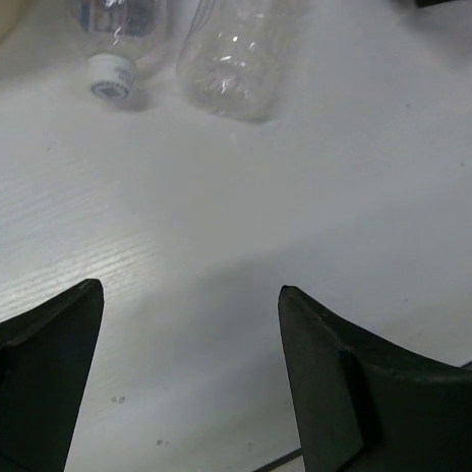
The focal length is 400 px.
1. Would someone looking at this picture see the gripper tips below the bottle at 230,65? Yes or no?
yes
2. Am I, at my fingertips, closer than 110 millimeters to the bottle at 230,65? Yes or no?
no
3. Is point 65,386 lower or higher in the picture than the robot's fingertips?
lower
